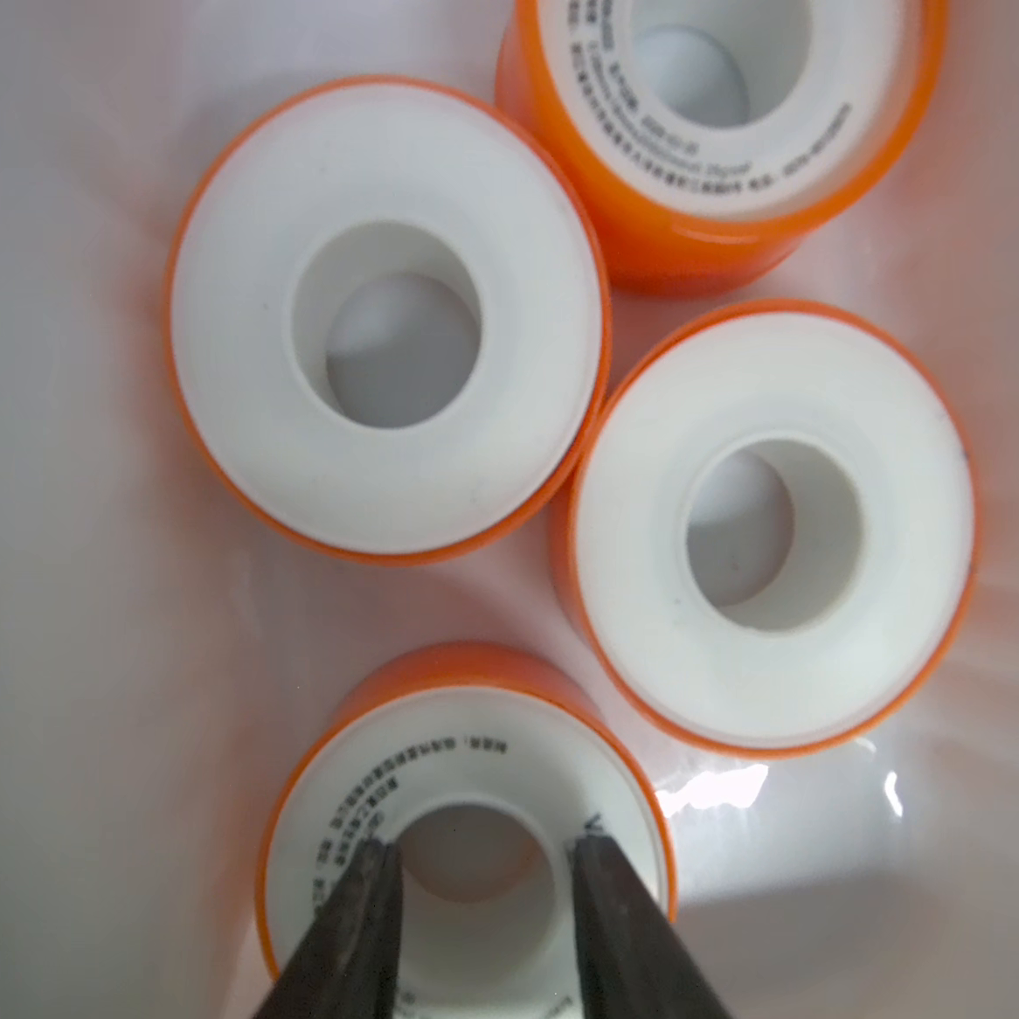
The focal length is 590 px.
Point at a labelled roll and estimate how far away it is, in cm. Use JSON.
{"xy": [318, 293], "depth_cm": 9.9}
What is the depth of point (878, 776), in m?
0.126
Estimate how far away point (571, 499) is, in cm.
9.7
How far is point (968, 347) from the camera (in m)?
0.104
